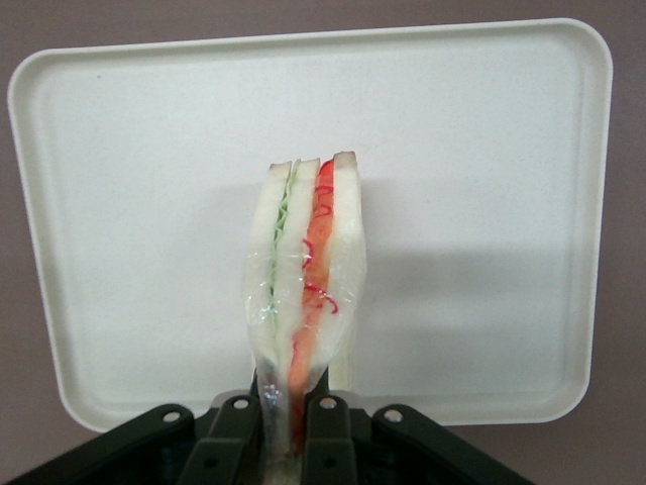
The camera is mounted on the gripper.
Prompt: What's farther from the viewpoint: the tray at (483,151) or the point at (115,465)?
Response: the tray at (483,151)

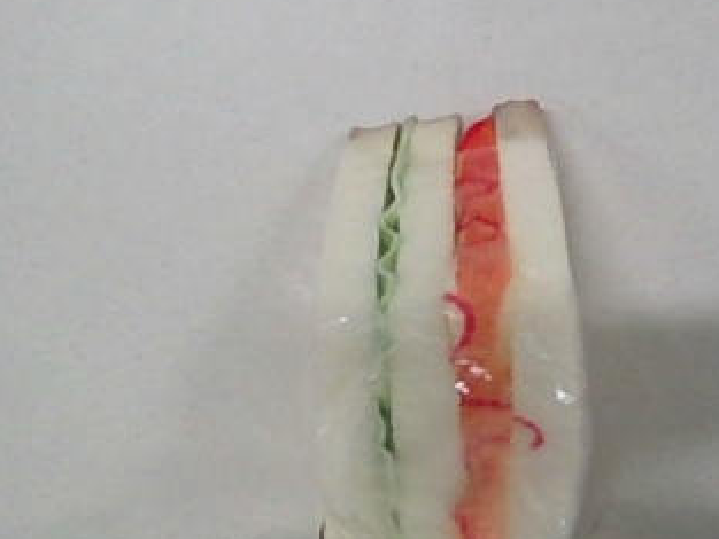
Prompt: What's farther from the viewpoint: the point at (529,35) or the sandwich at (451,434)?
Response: the point at (529,35)

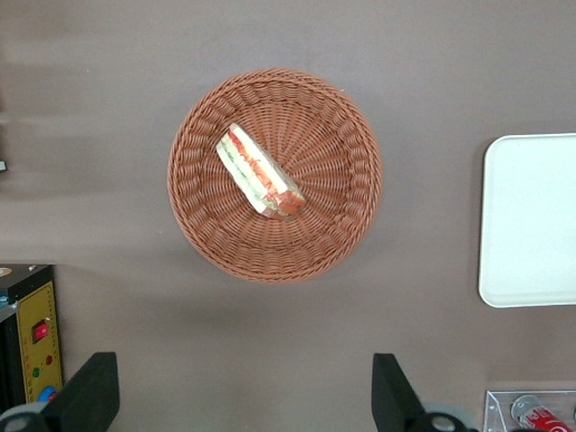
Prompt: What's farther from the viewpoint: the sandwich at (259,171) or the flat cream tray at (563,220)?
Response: the flat cream tray

